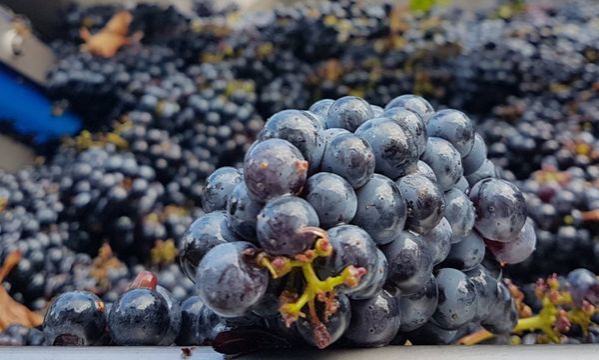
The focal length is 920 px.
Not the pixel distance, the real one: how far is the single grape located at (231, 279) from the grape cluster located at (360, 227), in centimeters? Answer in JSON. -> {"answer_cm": 3.3}
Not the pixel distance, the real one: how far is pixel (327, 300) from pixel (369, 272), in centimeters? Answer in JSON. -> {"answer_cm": 1.1}
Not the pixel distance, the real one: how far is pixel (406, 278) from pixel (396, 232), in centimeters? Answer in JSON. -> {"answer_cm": 1.1}
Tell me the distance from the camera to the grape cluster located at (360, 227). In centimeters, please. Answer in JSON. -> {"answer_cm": 20.5}
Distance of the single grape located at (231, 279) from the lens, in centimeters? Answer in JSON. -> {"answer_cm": 19.0}
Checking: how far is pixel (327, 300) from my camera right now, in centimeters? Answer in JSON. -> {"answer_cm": 19.3}
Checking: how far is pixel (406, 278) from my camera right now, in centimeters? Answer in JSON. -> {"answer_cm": 20.8}
